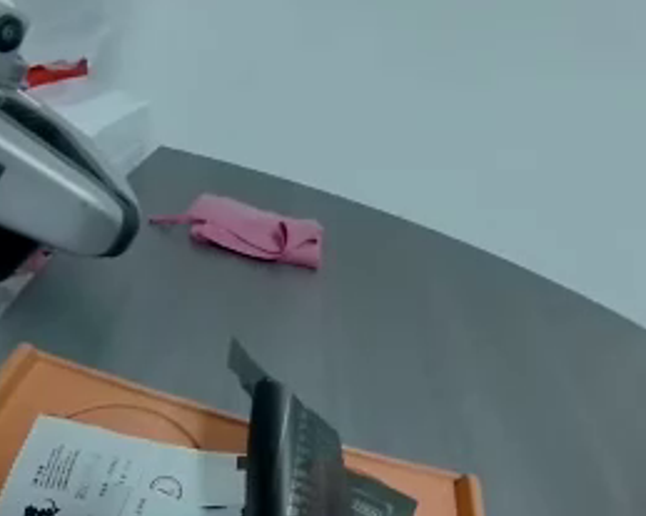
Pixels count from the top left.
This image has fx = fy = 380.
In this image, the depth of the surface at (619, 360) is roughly 57 cm.
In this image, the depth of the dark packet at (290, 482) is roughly 9 cm.
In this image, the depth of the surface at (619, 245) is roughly 68 cm.
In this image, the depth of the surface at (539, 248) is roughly 69 cm.
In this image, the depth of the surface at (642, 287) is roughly 73 cm.
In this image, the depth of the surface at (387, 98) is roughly 57 cm.
